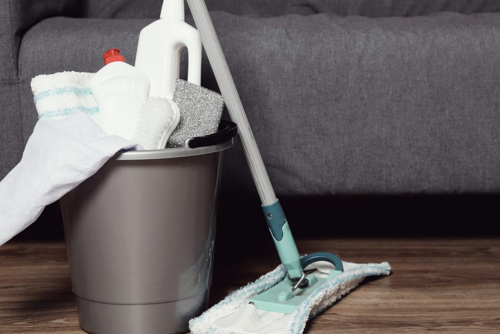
How far back from the lens is the teal handle grip @ (283, 239)? Report lengths in m. -> 1.55 meters
The mop head clamp @ (297, 287) and the spot at pixel (215, 114): distance? Report lengths in m. -> 0.37 meters
How far back from the lens is the mop head clamp @ (297, 287)? Report lengths in m. -> 1.57 meters
Is the spot at pixel (347, 85) less than 0.86 meters out from the lens? -> No
i need the depth for the silver glitter sponge @ (195, 112)
Report lengths in m. -> 1.44 meters
What depth would a depth sensor at the camera report for the folded white cloth @ (64, 95)? Report lengths in m. -> 1.42 meters
The spot at pixel (54, 251) or the white scrub brush @ (156, 122), which one's closer? -> The white scrub brush @ (156, 122)
